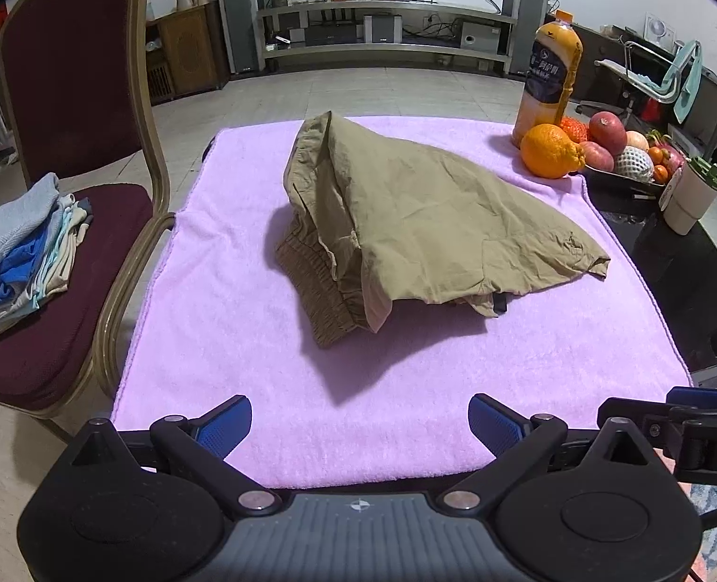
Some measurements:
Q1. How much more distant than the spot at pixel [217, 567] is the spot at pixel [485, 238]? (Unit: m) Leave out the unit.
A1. 0.330

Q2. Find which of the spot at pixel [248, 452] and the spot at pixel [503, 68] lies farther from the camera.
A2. spot at pixel [503, 68]

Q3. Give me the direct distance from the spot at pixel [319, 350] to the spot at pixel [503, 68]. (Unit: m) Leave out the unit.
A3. 2.530

